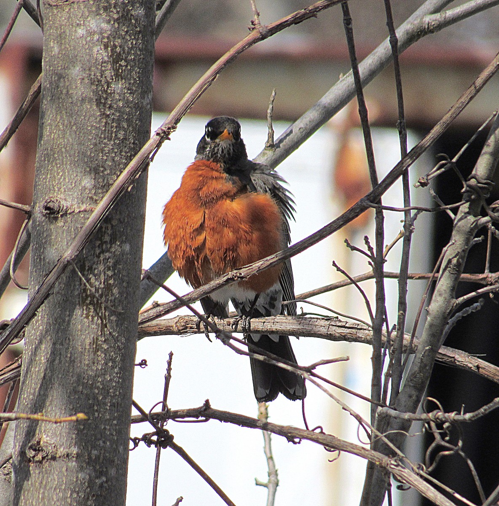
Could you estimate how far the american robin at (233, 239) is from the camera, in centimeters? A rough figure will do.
Maybe 71 cm.
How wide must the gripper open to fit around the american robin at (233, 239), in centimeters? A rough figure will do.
9 cm
